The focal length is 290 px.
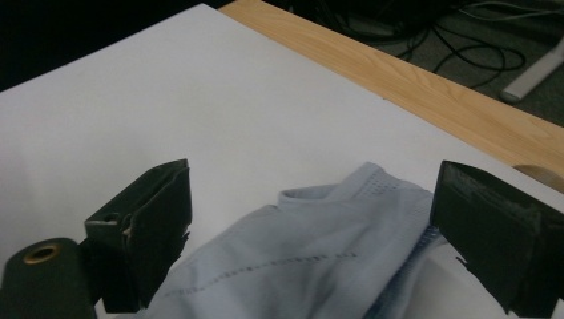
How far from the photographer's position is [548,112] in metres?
1.081

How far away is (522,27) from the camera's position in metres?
1.449

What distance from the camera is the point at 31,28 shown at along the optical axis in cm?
48.1

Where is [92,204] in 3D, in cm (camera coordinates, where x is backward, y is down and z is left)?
(-26.9, 4.1, 17.7)

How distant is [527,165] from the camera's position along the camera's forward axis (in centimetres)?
26.0

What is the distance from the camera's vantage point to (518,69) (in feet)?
4.115

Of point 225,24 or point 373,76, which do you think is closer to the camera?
point 373,76

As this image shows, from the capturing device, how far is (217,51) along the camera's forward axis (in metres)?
0.412

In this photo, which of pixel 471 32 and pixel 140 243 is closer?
pixel 140 243

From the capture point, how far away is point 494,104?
1.025 ft

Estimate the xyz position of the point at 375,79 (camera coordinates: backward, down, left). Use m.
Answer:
(-0.364, -0.103, -0.120)

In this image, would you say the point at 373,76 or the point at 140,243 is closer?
the point at 140,243

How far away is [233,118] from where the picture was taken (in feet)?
1.048

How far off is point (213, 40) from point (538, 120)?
1.359ft

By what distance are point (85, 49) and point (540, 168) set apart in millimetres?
702

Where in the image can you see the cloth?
(319, 253)

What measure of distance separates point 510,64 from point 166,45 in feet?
4.899

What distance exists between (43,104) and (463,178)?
48.3 centimetres
